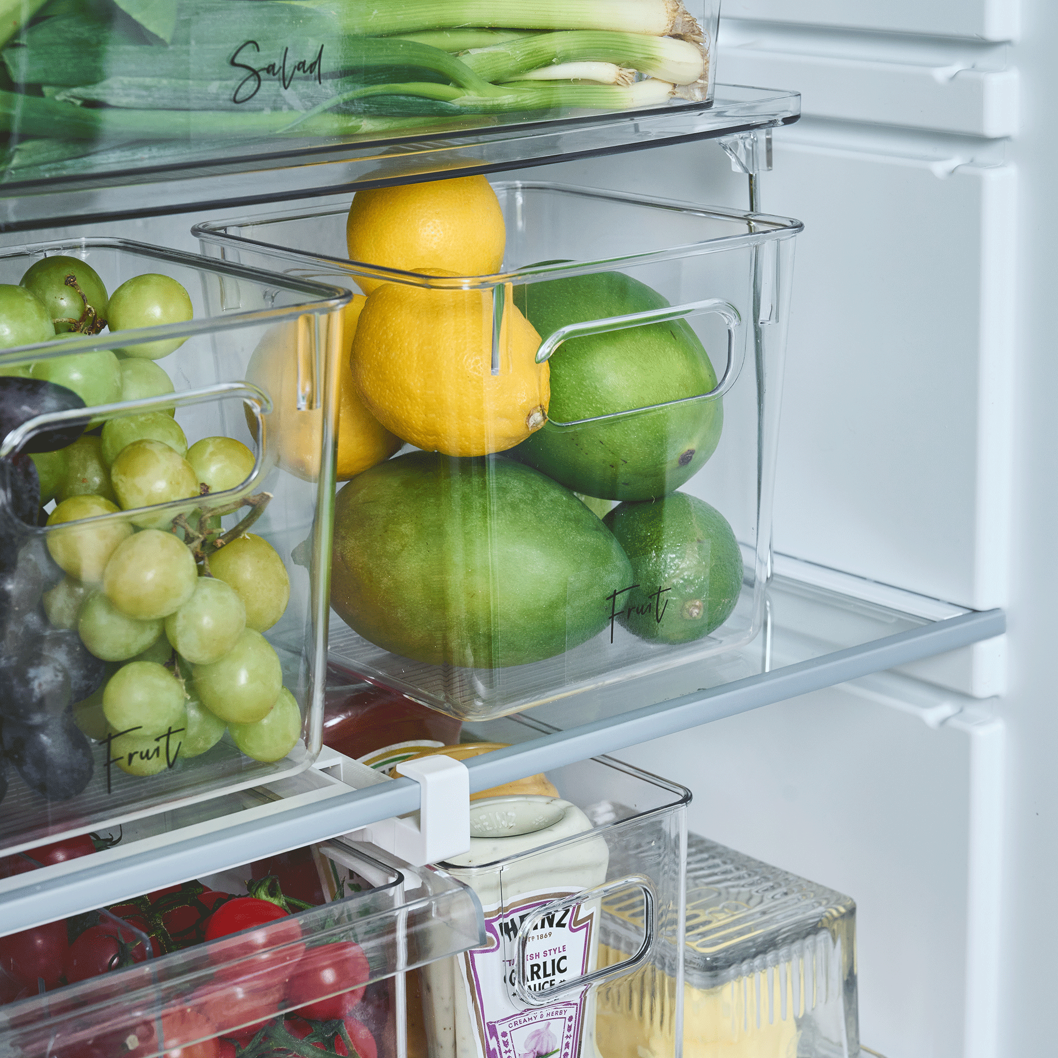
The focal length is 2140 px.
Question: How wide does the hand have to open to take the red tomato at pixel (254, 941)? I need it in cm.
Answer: 3.5 cm.

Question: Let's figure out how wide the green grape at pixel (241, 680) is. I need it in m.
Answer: 0.024 m.

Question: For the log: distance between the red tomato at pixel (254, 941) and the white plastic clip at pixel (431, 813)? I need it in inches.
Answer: 3.0 in.

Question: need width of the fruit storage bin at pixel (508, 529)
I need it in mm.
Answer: 210 mm.

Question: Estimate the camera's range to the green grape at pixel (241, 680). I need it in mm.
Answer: 725 mm.

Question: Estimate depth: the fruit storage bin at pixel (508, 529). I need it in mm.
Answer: 794 mm.

